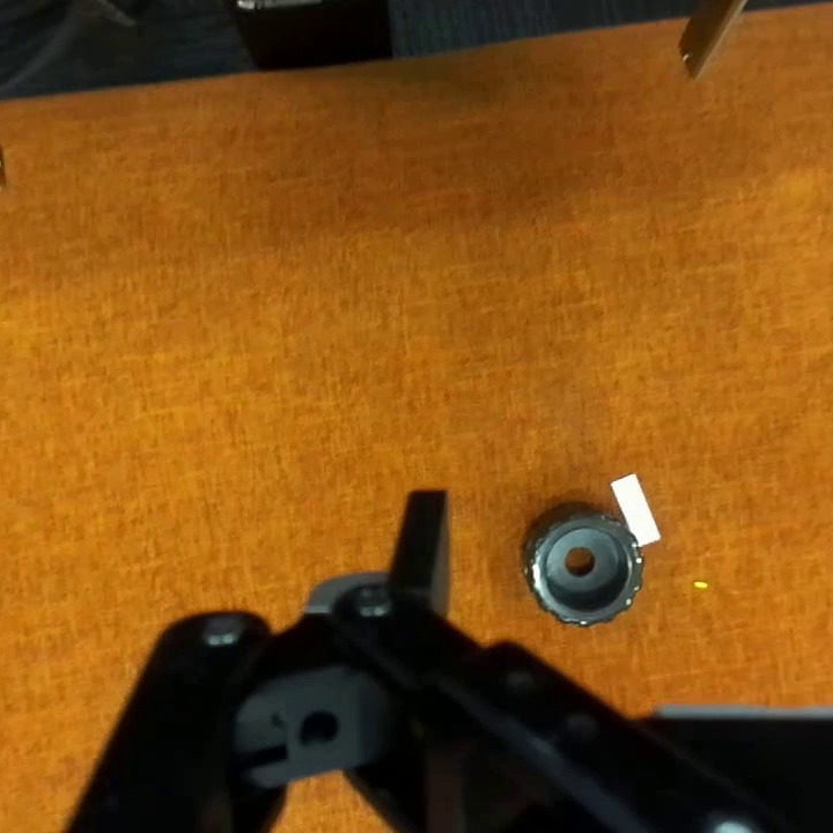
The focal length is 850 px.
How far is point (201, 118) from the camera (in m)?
0.427
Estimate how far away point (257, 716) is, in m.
0.105
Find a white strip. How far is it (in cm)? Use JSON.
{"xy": [626, 487], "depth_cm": 44.1}
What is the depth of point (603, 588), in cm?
42.1
